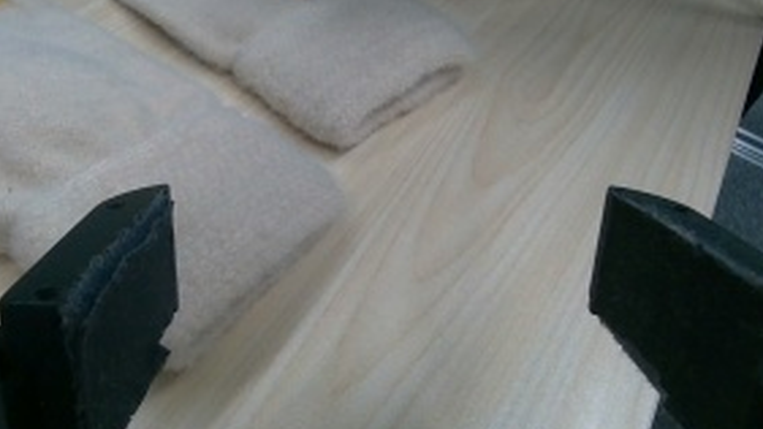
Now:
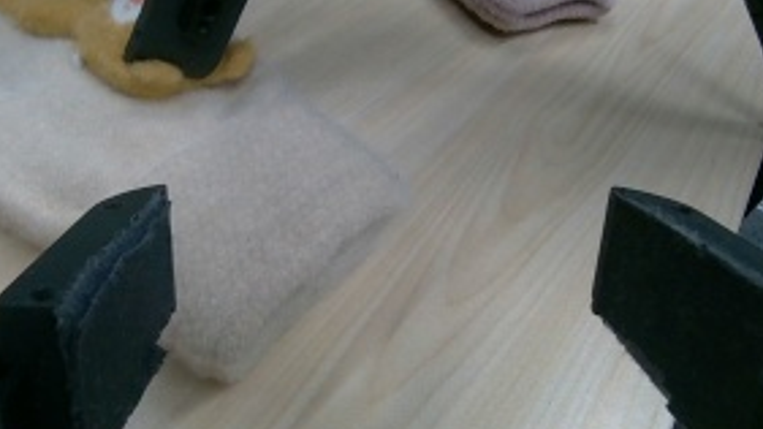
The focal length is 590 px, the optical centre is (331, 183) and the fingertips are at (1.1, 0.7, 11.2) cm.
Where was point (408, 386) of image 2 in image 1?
[375, 372]
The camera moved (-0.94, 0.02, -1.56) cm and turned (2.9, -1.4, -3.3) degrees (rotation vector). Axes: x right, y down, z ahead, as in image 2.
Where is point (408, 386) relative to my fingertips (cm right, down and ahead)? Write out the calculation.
Match in image 1: (375, 372)
Lens distortion: small
With the camera's turn undone = (375, 372) rotated by (-2.9, 1.4, 3.3) degrees = (378, 409)
Parallax in x = 378 - 408 = -30 px
Pixels from centre = 378 - 331 = 47 px
Depth = (focal length * move right - pixels from centre * move ahead) / parallax = (590 * (-0.94) - 47 * (-1.56)) / (-30) = (-554.6 - (-73.32)) / (-30) = -481.28 / (-30) = 16.0 cm
Right of the camera = (x - centre x) * depth / focal length = (408 - 331) * 16.0 / 590 = 2.1 cm
Down from the camera = (y - centre y) * depth / focal length = (386 - 183) * 16.0 / 590 = 5.5 cm
From the fingertips = (right, down, depth) - fingertips = (2.1, 5.5, 16.0) - (1.1, 0.7, 11.2) = (1.0, 4.8, 4.8) cm
Would the fingertips close on that exact spot? no
